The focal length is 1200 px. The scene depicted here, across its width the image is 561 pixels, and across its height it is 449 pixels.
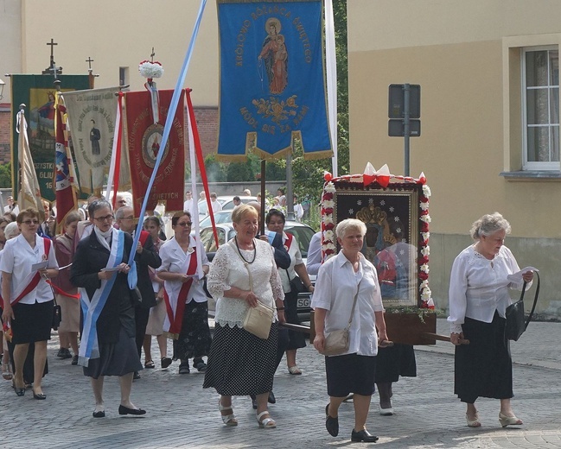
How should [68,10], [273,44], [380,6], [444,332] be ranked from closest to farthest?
[273,44], [444,332], [380,6], [68,10]

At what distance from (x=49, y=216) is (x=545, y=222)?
745cm

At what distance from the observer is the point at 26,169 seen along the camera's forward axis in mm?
17281

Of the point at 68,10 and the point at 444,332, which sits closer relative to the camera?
the point at 444,332

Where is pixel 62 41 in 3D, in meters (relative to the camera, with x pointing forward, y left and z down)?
(48.56, 8.79, -7.41)

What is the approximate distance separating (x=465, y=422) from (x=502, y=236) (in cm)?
158

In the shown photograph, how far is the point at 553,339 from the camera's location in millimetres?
15234

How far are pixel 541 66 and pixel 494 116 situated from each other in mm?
993

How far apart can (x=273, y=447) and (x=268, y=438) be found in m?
0.45

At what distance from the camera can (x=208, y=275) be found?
995 cm

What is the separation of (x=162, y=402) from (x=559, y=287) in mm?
7590

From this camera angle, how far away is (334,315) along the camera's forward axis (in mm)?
9086

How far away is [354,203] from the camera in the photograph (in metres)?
10.5

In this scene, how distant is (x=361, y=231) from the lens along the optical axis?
9.07 meters

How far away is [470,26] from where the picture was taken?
18.1 m

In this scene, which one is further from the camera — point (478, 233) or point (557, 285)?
point (557, 285)

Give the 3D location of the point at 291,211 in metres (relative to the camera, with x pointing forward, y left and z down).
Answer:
(27.83, -0.26, -0.31)

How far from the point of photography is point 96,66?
4947cm

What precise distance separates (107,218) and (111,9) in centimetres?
4015

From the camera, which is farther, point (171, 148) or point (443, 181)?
point (443, 181)

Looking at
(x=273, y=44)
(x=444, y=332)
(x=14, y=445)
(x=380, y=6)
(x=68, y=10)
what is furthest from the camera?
(x=68, y=10)

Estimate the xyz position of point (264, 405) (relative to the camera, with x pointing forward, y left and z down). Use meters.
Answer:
(9.93, 0.14, 1.49)

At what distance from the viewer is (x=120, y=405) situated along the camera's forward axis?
1057cm
